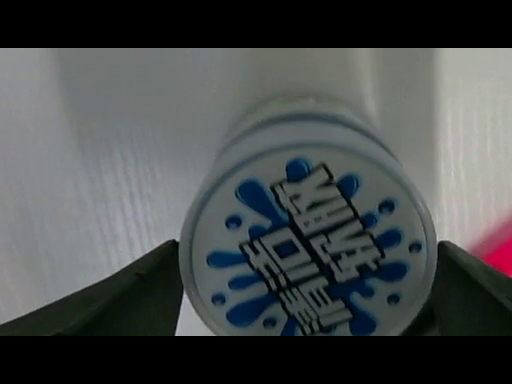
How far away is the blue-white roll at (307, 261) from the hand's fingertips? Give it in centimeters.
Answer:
3.4 cm
